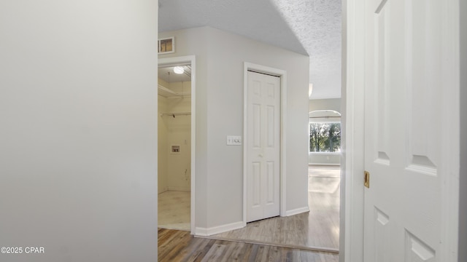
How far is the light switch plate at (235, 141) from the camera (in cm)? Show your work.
Endpoints: (226, 140), (241, 140)
Physical size ≈ 20.2 cm
Size in the image = 241 − 226 = 15 px
Focal length ≈ 200 px
Distance from the camera = focal length × physical size / size in the image = 200 × 20.2 / 15 = 269.3 cm
